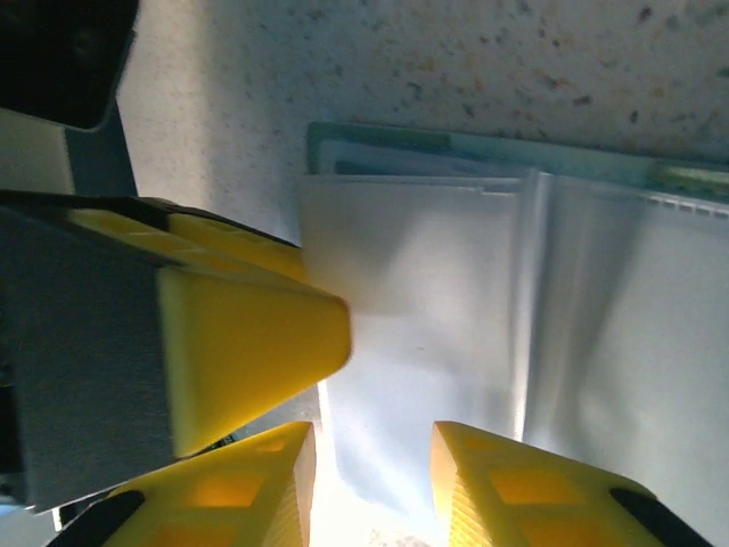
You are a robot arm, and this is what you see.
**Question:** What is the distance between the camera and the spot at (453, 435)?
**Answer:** ~81 millimeters

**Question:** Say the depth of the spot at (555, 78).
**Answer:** ~78 millimeters

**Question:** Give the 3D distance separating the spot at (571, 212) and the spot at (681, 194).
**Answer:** ~16 millimeters

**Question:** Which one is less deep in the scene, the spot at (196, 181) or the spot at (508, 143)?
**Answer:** the spot at (508, 143)

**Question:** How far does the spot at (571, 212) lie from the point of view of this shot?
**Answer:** ~77 millimeters

